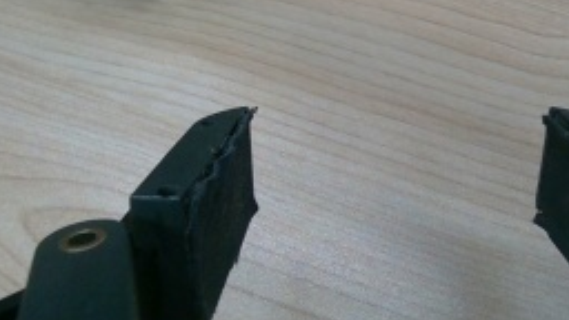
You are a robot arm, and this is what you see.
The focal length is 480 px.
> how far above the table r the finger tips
Around 1.5 inches
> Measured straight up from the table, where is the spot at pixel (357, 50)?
Around 0.0 inches
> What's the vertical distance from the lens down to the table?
Around 5.3 inches
